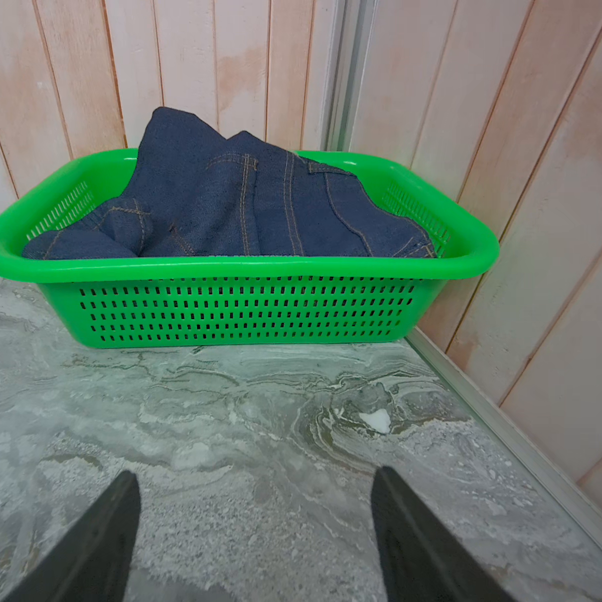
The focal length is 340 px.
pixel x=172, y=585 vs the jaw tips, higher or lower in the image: lower
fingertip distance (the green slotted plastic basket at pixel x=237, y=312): 16.0 centimeters
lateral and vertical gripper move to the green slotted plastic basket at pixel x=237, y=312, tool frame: left 0.9 centimeters, then down 3.5 centimeters
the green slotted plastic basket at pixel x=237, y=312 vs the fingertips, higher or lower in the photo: higher
